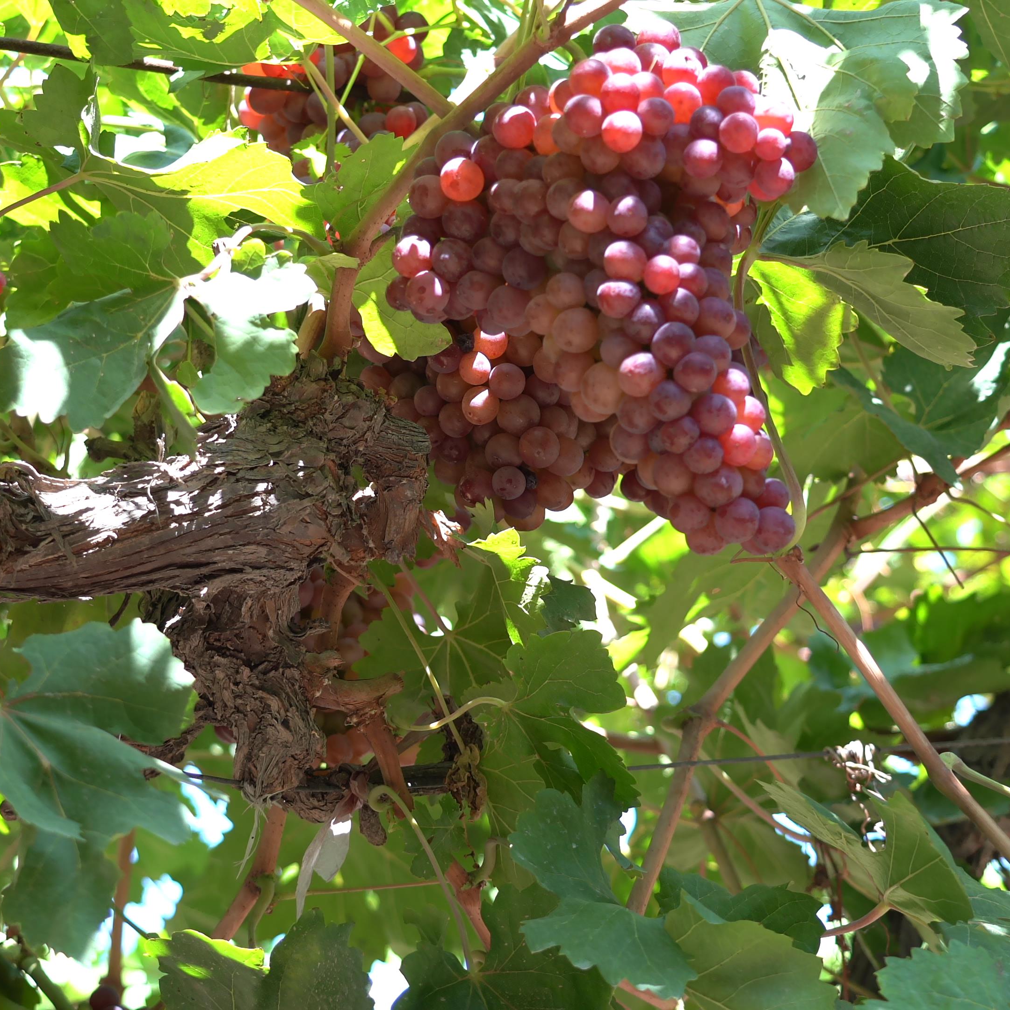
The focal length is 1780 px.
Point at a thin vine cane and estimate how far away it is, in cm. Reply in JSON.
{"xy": [932, 755], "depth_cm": 89.2}
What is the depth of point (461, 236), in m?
0.752
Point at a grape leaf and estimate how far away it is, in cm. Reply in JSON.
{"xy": [939, 236], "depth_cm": 85.4}
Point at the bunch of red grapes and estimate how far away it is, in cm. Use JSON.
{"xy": [600, 295], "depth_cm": 71.0}
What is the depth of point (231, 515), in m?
0.792
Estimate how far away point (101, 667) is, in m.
0.724
